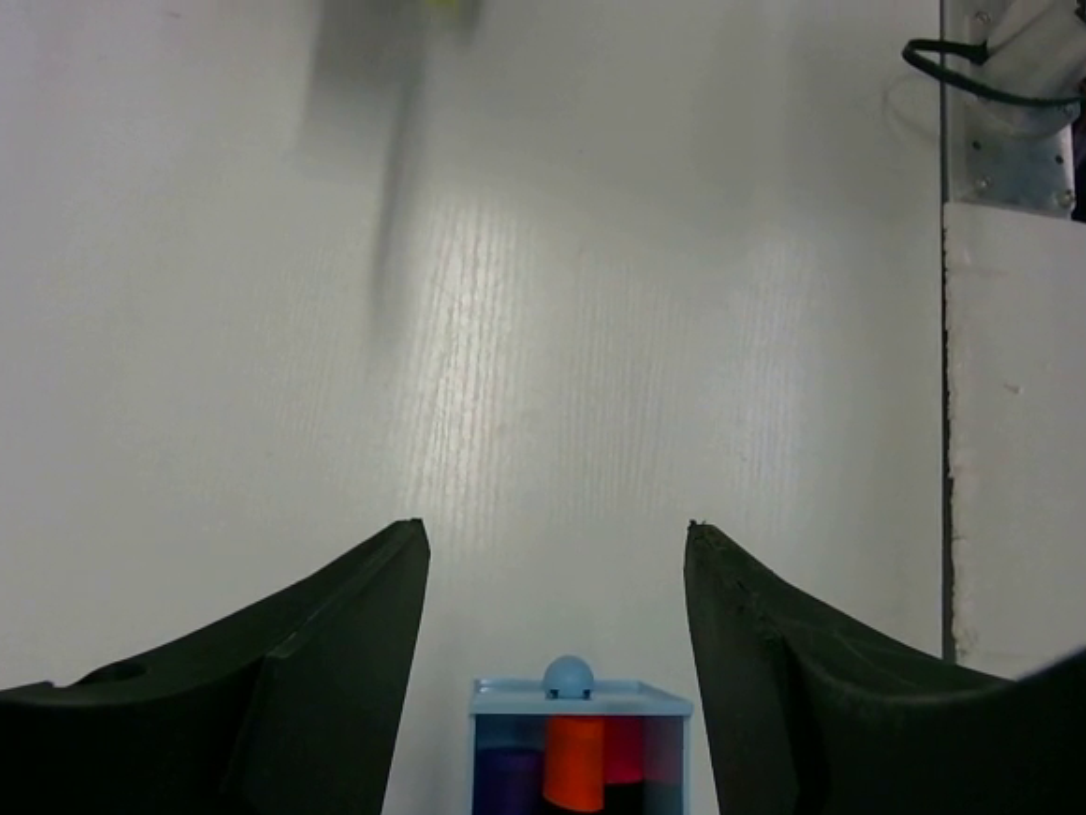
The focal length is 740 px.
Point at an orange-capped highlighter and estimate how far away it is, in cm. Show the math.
Position in the image: (572, 791)
Endpoints: (545, 807), (603, 807)
Size in pixels = 603 - 545 = 58 px
True size: about 2.3 cm
Distance = focal length * true size / size in pixels = 740 * 2.3 / 58 = 29.3 cm
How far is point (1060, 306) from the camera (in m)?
0.469
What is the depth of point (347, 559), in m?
0.123
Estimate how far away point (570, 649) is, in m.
0.389
